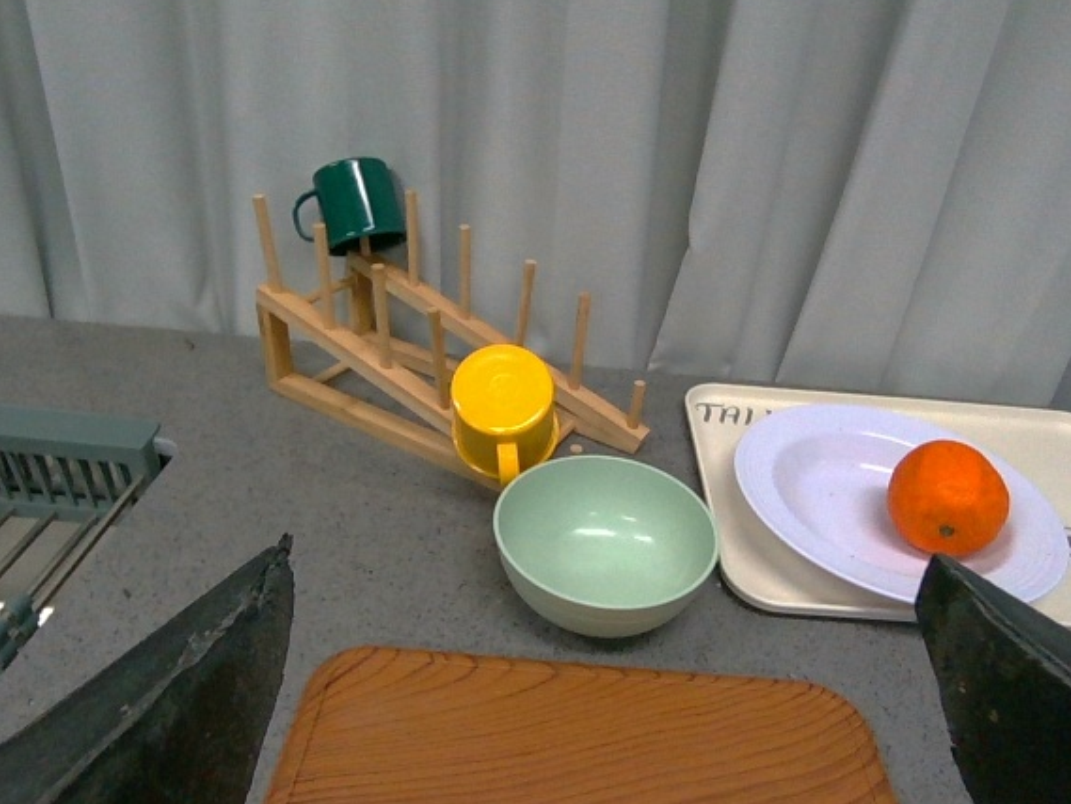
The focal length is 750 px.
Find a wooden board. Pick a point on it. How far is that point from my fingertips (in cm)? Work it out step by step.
Where the fingertips would meet: at (606, 575), depth ≈ 10.2 cm
Wooden board: at (428, 765), depth ≈ 37.1 cm
Ahead = object depth − fingertip depth = 37.1 − 10.2 = 26.9 cm
Right of the fingertips ≈ -6.1 cm
Down from the fingertips ≈ 14.3 cm
Distance = √(ahead² + right² + down²) = √(26.9² + (-6.1)² + 14.3²) = 31.1 cm
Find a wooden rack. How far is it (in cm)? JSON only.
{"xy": [394, 285], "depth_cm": 66.4}
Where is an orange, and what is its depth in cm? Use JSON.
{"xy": [947, 494], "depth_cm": 49.7}
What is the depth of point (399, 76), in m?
0.62
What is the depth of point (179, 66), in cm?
63.3
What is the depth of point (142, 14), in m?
0.60
